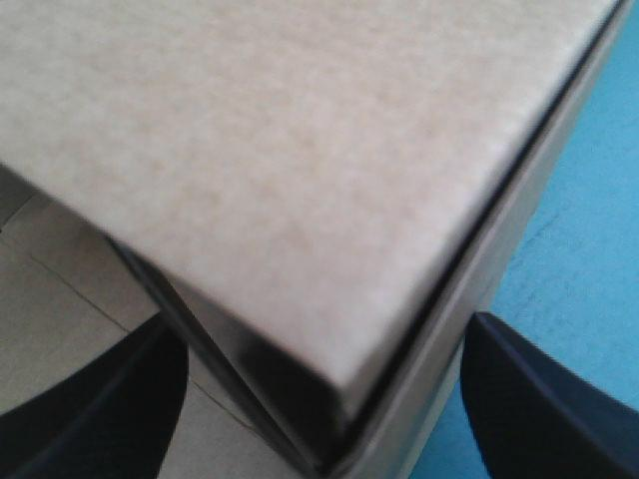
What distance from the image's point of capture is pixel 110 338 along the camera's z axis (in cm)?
27.3

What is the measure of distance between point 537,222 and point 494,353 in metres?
0.181

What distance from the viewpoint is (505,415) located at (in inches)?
3.85

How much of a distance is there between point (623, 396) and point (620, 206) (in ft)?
0.312

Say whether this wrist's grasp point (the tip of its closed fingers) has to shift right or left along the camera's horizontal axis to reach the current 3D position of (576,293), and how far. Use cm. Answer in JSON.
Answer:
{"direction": "right", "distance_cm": 12.5}

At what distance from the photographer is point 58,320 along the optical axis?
0.927 ft

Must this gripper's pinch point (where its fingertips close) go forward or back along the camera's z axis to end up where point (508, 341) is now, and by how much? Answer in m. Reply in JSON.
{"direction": "back", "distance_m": 0.021}

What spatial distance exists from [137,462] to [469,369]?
7.4 centimetres

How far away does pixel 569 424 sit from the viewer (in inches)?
2.94

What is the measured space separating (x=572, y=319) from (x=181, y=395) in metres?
0.198

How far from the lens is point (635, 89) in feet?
0.928

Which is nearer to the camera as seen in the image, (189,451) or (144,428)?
(144,428)

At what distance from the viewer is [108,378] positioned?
0.283 feet

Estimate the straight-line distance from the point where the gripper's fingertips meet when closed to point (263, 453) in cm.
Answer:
14.0

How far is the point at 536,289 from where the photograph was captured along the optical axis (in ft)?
0.816

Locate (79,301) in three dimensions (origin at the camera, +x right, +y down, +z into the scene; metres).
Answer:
(-0.137, 0.049, 0.285)

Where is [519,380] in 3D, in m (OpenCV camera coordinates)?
(0.037, 0.030, 0.091)

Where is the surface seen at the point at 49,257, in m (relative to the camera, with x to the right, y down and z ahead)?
(-0.163, 0.025, 0.301)

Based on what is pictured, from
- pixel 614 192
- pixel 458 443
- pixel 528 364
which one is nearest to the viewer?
pixel 528 364

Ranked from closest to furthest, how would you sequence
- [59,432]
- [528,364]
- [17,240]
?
[59,432], [528,364], [17,240]

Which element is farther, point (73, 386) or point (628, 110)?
point (628, 110)

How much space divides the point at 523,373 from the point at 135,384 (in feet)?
0.233

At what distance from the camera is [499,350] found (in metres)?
0.100

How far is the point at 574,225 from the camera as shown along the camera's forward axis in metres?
0.258

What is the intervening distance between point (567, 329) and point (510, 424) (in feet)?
0.545

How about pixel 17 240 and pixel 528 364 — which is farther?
pixel 17 240

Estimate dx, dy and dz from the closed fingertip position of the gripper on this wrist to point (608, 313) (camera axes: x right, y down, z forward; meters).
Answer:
(0.137, 0.015, 0.116)
